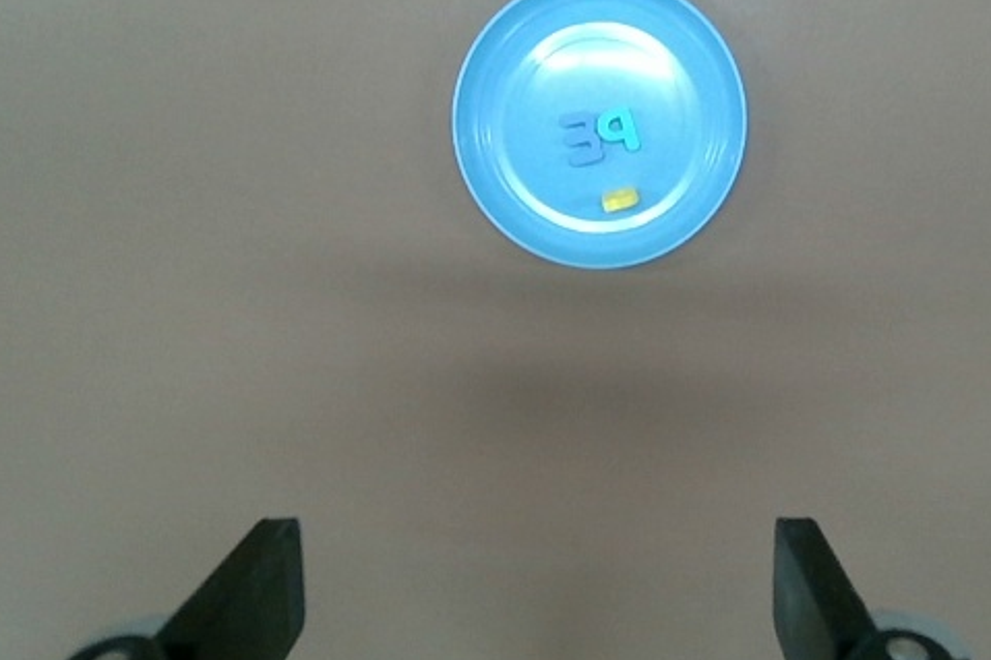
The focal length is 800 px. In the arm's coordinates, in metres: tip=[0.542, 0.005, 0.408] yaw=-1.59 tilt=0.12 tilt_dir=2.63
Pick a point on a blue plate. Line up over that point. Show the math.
Blue plate: at (601, 100)
Going straight down, the gripper lands at: (609, 211)
Gap right in the picture ≈ -0.004 m
Gap up in the picture ≈ 0.076 m
Picture right, in the arm's axes = (cos(yaw), sin(yaw)) = (cos(-1.59), sin(-1.59)) = (-0.019, -1.000)
Picture up, in the arm's axes = (-sin(yaw), cos(yaw)) = (1.000, -0.019)
Move = gap right × picture right + gap up × picture up = -0.004 × (-0.019, -1.000) + 0.076 × (1.000, -0.019) = (0.076, 0.003) m
Goal = tip + move = (0.542, 0.005) + (0.076, 0.003) = (0.618, 0.008) m
Length of the move = √(0.076² + 0.003²) = 0.076 m
Lined up to begin with (within 0.02 m)? 0.076 ≥ 0.02, so no
